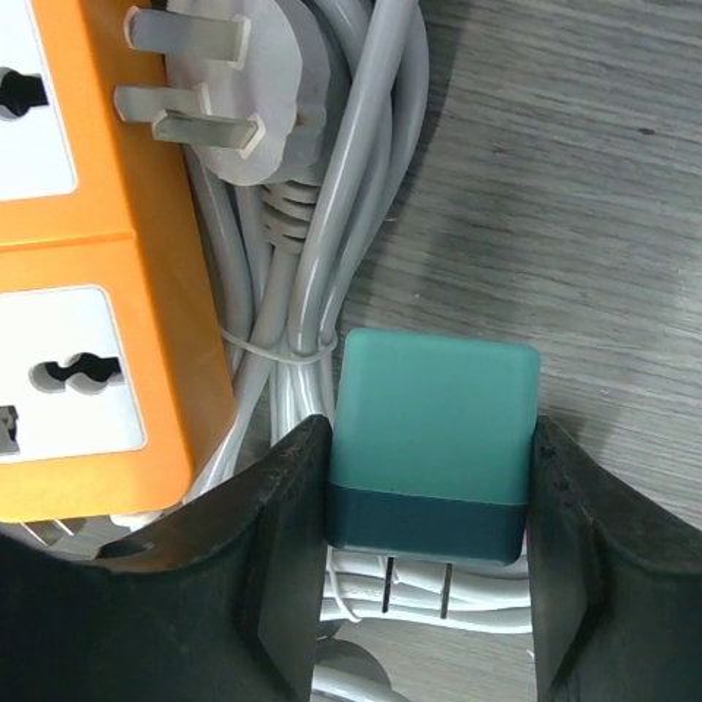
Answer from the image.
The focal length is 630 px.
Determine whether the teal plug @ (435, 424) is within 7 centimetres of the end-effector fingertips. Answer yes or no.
Yes

